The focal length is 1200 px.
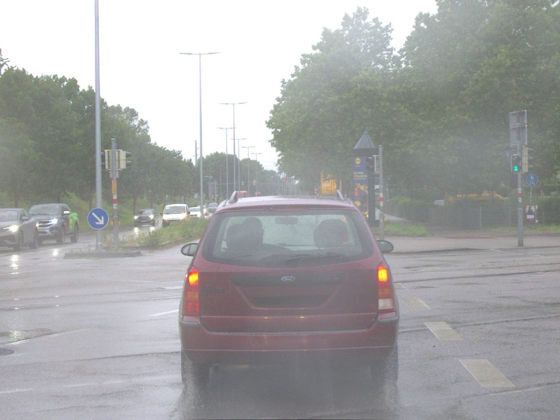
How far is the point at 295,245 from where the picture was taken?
323 inches

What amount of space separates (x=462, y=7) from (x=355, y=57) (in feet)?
26.7

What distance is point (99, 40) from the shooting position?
3290cm

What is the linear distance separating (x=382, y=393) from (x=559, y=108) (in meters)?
61.7

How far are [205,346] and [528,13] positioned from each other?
62391 mm

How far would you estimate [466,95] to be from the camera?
70.6 meters

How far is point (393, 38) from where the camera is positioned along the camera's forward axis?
71778 mm

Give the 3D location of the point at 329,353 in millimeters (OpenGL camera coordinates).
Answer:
(333, -965, -8139)

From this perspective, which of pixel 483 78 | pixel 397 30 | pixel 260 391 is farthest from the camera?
pixel 397 30

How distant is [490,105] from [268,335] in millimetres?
60294

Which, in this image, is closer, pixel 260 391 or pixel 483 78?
pixel 260 391

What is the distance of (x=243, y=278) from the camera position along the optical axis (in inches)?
324

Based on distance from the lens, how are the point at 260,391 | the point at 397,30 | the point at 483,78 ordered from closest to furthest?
the point at 260,391, the point at 483,78, the point at 397,30

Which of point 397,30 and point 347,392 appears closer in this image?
point 347,392

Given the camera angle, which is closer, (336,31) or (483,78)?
(483,78)

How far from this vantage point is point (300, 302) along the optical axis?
8.22 meters

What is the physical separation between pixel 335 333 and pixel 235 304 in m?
0.70

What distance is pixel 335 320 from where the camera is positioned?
8144mm

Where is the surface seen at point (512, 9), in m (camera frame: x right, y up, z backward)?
(13.06, 11.19, -67.37)

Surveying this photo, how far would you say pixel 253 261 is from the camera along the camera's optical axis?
8.38 m

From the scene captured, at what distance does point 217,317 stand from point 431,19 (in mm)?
65832

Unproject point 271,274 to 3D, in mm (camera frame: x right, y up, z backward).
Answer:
(-61, -441, -8209)

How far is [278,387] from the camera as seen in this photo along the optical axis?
9.77 m
